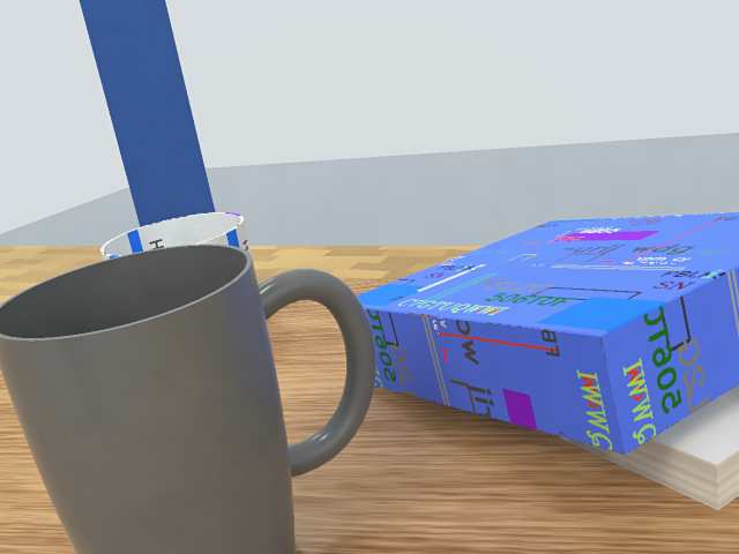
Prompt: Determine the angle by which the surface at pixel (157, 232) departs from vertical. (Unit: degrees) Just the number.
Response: 1

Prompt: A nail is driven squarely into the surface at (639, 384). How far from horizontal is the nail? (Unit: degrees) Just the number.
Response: 9

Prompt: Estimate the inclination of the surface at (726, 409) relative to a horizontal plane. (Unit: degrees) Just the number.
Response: 0

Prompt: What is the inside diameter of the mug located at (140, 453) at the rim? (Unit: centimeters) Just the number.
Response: 6.8

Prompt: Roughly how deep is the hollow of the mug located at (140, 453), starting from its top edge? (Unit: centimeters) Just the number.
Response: 9.3

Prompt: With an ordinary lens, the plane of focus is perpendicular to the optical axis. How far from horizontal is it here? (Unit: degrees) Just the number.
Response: 72

